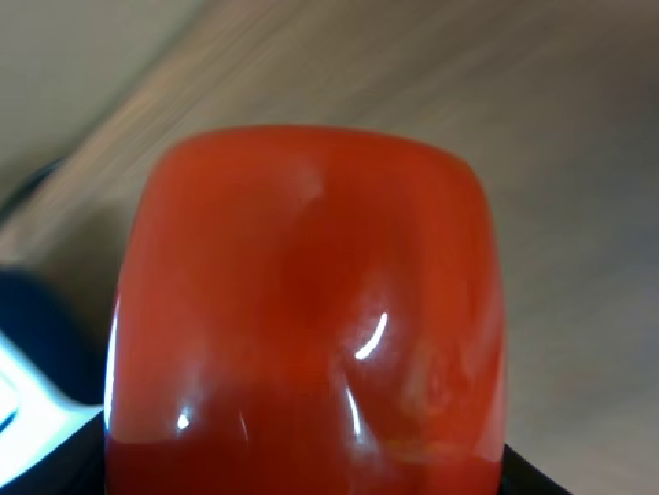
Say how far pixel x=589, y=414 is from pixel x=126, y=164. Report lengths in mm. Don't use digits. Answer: two hundred sixty-nine millimetres
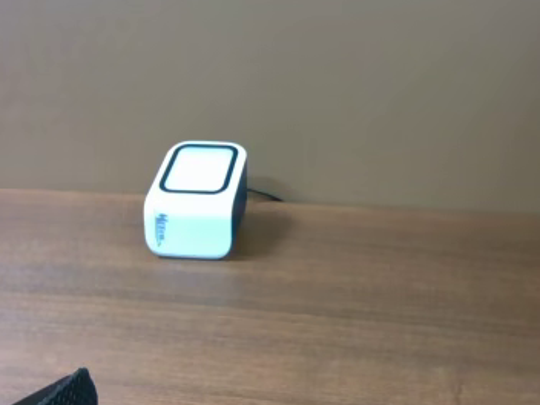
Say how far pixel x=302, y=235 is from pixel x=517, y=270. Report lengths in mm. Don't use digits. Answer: two hundred thirty millimetres
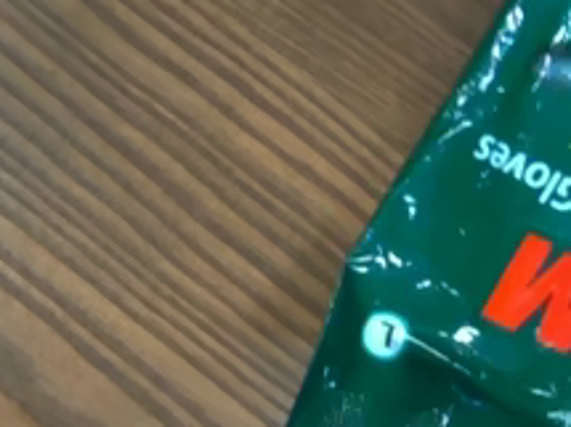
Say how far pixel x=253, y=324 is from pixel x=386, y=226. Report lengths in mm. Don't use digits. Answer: fifty-two millimetres
